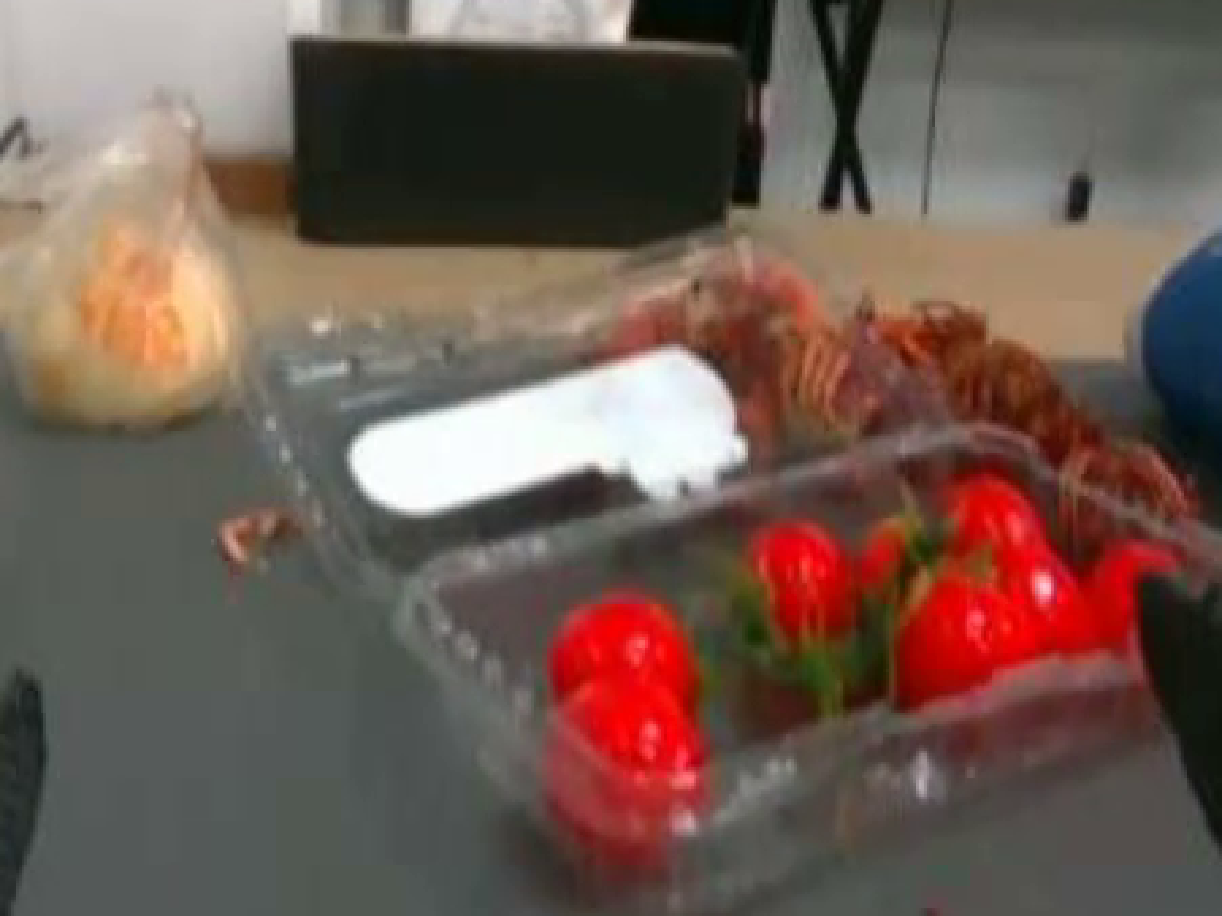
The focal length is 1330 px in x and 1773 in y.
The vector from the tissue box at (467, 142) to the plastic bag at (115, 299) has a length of 27.5 centimetres.
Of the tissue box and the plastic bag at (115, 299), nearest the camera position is the plastic bag.
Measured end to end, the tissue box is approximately 22.6 centimetres.
